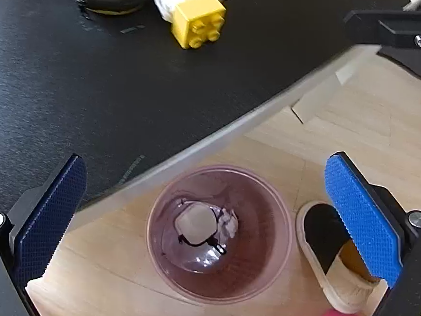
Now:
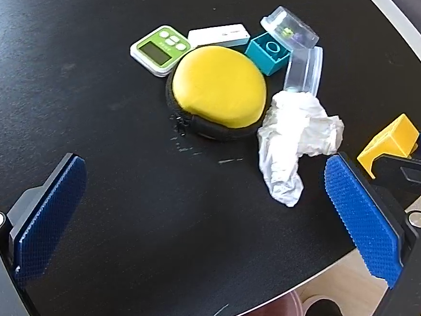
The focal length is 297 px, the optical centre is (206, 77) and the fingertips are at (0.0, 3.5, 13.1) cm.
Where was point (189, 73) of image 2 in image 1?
out of view
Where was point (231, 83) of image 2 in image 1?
out of view
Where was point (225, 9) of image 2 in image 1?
out of view
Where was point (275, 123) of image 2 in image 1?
out of view
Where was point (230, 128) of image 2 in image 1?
out of view
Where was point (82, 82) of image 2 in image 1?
[4, 4]
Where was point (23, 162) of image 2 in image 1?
out of view
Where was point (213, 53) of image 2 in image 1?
out of view
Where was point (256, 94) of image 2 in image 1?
out of view
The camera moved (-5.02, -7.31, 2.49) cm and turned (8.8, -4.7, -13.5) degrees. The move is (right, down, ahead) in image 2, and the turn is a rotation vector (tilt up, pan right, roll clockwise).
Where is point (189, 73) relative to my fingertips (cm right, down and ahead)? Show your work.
Match in image 1: out of view, so can't triangulate
Estimated depth ≈ 20.9 cm
Right of the camera = (x - centre x) · depth / focal length = (189 - 206) · 20.9 / 297 = -1.2 cm
Down from the camera = (y - centre y) · depth / focal length = (73 - 77) · 20.9 / 297 = -0.3 cm
From the fingertips = (right, down, depth) - fingertips = (-1.2, -0.3, 20.9) - (0.0, 3.5, 13.1) = (-1.2, -3.8, 7.8) cm
Between the fingers? no
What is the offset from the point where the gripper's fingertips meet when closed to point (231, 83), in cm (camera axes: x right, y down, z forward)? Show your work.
Match in image 1: out of view, so can't triangulate
Estimated depth ≈ 21.3 cm
Right of the camera = (x - centre x) · depth / focal length = (231 - 206) · 21.3 / 297 = 1.8 cm
Down from the camera = (y - centre y) · depth / focal length = (83 - 77) · 21.3 / 297 = 0.4 cm
From the fingertips = (right, down, depth) - fingertips = (1.8, 0.4, 21.3) - (0.0, 3.5, 13.1) = (1.8, -3.1, 8.2) cm
Between the fingers? no
